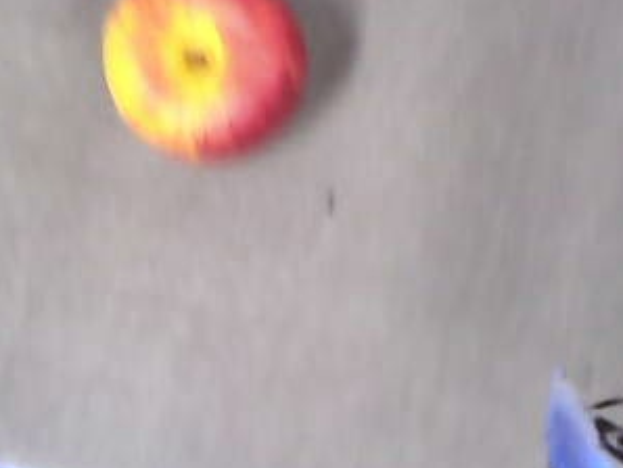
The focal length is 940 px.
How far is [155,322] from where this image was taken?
1.183 ft

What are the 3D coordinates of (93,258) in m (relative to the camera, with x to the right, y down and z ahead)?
(-0.086, 0.010, 0.366)

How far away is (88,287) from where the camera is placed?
36.4cm

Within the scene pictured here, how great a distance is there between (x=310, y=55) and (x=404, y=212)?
0.240ft

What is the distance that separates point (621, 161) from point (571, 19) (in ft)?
0.19

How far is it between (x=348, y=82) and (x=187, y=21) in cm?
8.2

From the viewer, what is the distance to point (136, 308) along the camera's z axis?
0.36 metres

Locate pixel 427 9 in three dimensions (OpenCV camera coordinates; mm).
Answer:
(45, -88, 377)

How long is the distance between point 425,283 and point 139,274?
0.362 ft

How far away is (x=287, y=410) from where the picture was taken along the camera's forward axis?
13.88 inches

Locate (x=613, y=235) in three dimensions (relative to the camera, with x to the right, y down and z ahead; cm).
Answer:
(11.1, 0.0, 35.9)

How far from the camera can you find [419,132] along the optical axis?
36.9 cm

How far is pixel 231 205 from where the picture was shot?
367 millimetres

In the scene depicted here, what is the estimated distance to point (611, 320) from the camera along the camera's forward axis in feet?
1.16

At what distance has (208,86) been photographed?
31.4 centimetres

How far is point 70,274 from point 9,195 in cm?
4.2

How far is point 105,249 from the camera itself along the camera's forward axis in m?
0.37

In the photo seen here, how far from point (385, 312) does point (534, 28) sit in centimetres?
12.4
